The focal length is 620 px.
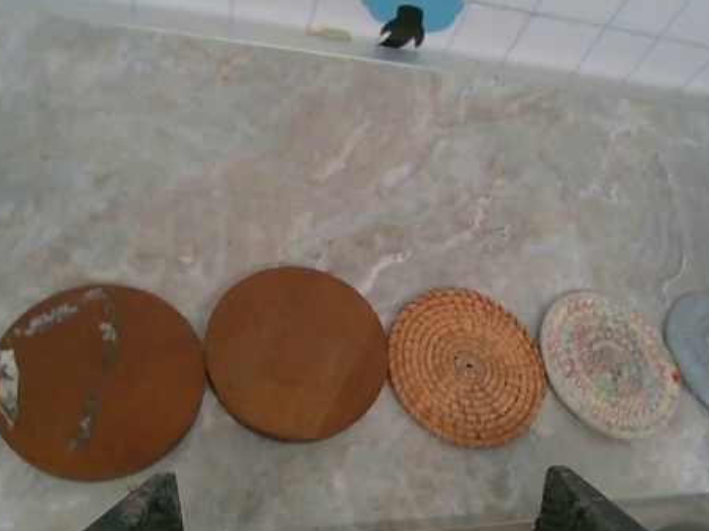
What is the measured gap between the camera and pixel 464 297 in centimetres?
41.5

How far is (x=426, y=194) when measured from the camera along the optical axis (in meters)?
0.465

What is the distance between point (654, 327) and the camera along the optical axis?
0.451 m

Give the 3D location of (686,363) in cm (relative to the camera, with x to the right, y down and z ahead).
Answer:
(23.6, 7.0, 43.4)

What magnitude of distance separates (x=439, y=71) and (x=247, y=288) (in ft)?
0.949

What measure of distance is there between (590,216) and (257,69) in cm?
29.0

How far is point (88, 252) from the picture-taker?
0.372 metres

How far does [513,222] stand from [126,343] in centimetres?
29.2

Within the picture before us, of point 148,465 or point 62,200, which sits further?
point 62,200

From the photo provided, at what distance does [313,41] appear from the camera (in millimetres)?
543

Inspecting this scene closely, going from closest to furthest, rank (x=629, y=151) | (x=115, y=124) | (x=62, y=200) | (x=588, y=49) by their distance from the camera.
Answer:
(x=62, y=200), (x=115, y=124), (x=629, y=151), (x=588, y=49)

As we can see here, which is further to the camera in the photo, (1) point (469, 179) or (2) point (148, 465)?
(1) point (469, 179)

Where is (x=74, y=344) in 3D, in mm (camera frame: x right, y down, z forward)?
(-150, 43, 328)

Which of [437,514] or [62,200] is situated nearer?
[437,514]

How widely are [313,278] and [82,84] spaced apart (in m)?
0.223

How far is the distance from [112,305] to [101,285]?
15mm

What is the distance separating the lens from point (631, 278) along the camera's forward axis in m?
0.472

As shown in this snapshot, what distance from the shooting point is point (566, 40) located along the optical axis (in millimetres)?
593

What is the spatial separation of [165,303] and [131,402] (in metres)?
0.061

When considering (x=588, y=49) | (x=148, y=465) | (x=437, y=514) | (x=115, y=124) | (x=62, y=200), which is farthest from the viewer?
(x=588, y=49)

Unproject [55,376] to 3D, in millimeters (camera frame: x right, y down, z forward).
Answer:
(-155, 58, 316)

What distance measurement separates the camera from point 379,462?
1.140 ft

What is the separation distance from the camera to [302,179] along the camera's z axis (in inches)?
17.45
